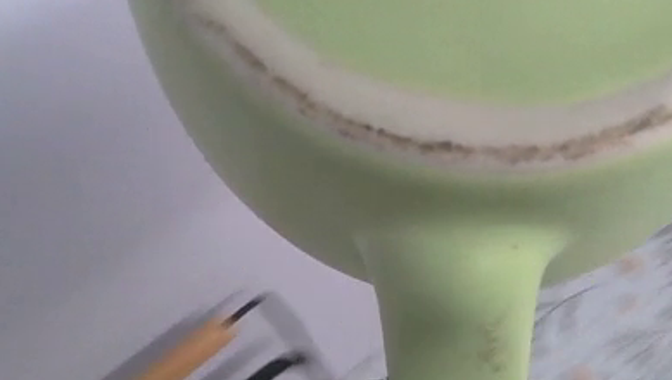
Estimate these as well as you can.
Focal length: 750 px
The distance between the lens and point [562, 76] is 6.0 centimeters.
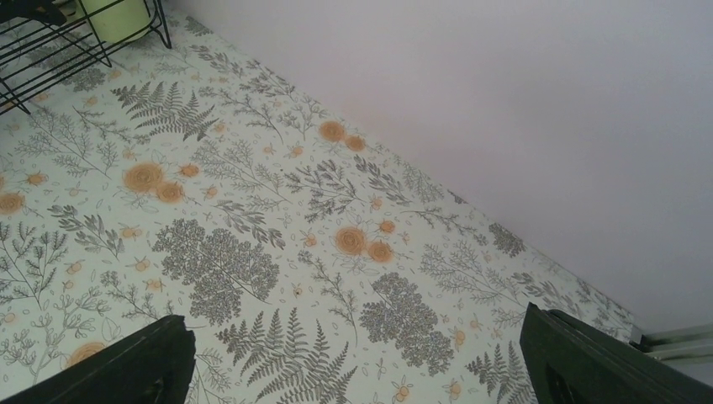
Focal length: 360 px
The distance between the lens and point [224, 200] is 46.8 centimeters.
